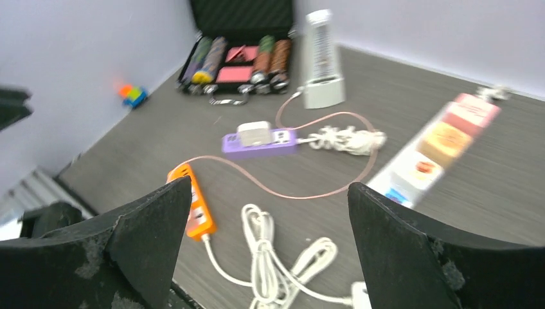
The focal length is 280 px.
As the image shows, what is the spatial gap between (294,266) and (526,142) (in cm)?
50.6

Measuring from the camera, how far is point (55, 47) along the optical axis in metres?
0.604

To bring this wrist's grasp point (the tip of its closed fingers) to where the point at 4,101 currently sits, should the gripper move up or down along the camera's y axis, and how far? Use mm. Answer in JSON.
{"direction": "up", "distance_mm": 74}

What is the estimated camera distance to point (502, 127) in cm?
55.8

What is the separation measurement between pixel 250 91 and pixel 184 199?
579 mm

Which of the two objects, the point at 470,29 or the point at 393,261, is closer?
the point at 393,261

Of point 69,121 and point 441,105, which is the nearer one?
point 441,105

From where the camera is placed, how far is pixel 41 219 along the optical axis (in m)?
0.429

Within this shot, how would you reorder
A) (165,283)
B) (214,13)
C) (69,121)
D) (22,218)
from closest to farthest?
1. (165,283)
2. (22,218)
3. (69,121)
4. (214,13)

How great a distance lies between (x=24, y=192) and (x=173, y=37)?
556 mm

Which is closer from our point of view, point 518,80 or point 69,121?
point 518,80

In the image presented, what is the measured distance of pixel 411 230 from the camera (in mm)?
82

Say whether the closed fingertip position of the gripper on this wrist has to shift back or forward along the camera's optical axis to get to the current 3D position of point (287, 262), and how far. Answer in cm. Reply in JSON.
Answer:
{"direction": "forward", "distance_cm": 32.9}

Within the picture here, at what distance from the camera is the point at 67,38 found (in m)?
0.614

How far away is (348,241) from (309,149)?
0.207 m

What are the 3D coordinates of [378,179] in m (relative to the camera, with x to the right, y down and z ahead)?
(0.190, 0.043, 0.506)

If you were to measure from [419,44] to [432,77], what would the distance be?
3.48 inches

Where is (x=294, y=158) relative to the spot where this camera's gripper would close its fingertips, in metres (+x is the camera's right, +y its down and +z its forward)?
(0.045, -0.010, 0.442)

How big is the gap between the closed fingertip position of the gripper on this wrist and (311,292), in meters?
0.342

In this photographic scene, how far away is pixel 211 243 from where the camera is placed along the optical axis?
51.7 centimetres

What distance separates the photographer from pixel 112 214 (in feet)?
0.312

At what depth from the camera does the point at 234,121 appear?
677 mm

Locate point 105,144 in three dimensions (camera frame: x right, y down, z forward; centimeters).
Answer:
(-43.0, -2.8, 70.2)

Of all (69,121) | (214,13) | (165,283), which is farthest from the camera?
(214,13)

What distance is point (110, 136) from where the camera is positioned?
0.714 m

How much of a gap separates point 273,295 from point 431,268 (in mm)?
370

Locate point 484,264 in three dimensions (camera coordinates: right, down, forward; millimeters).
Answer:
(41, 21, 54)
